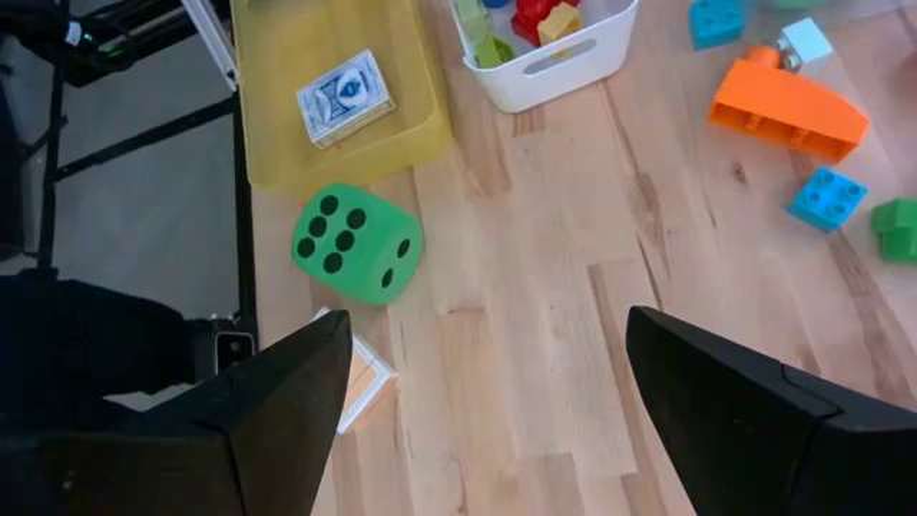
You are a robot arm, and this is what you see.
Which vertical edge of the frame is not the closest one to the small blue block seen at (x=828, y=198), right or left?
Left
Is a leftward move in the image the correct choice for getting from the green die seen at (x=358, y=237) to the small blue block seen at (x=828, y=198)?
No
